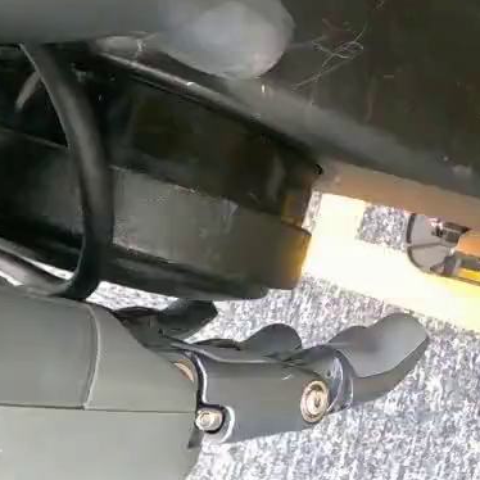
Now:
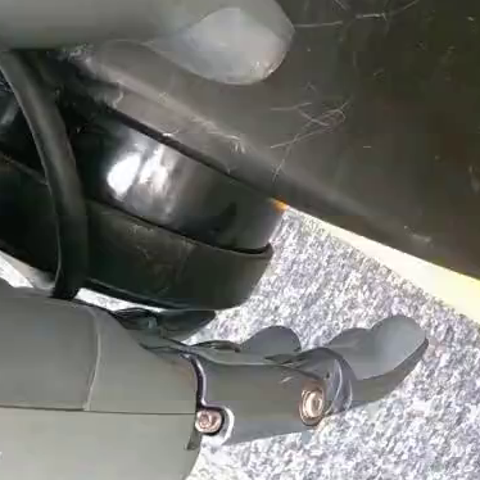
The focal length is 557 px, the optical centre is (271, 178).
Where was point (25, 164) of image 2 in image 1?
[45, 139]
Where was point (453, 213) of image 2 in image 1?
out of view
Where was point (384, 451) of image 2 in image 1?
out of view
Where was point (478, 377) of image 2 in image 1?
out of view
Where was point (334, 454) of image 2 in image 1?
out of view
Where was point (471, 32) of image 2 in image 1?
out of view
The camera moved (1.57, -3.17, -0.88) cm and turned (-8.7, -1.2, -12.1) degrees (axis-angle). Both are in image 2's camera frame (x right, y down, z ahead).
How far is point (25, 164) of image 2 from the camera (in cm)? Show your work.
Same point in image 1: (45, 139)
Lens distortion: small
Without the rotation = (45, 139) rotated by (8.7, 1.2, 12.1) degrees = (75, 7)
Disparity in y = 7 - 164 = -157 px
Pixels from centre = 7 - 178 = -171 px
Depth = (focal length × move down - pixels from centre × move ahead) / disparity = (557 × (-3.17) - (-171) × (-0.88)) / (-157) = (-1765.69 - 150.48) / (-157) = -1916.17 / (-157) = 12.2 cm
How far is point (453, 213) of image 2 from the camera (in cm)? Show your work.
Same point in image 1: out of view, so can't triangulate
Depth ≈ 16.8 cm
